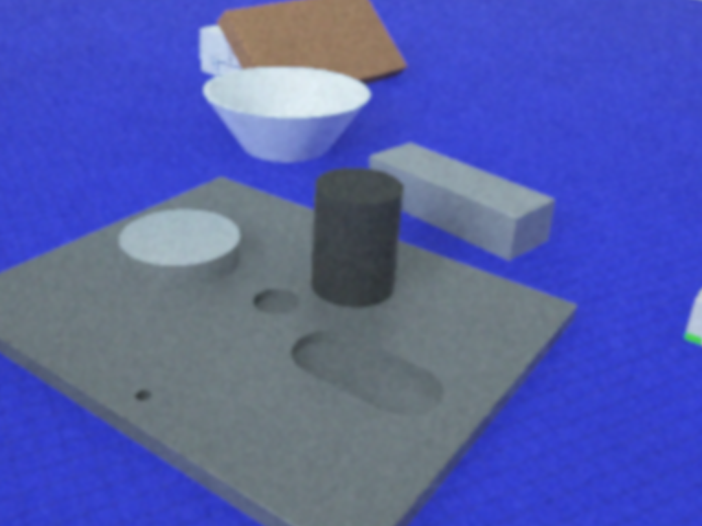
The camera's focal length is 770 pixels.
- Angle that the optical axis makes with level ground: 30 deg
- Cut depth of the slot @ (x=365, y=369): 5 millimeters
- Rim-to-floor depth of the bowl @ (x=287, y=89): 34 millimeters
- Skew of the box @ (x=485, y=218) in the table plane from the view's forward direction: 46 deg
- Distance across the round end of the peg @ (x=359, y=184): 37 millimeters
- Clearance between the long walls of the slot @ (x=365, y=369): 30 millimeters
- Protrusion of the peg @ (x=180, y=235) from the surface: 12 millimeters
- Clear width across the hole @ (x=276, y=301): 20 millimeters
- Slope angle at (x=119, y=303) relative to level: 0 deg
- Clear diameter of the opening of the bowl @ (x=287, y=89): 102 millimeters
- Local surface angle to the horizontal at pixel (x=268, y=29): 45 deg
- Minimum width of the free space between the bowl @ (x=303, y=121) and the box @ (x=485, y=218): 38 millimeters
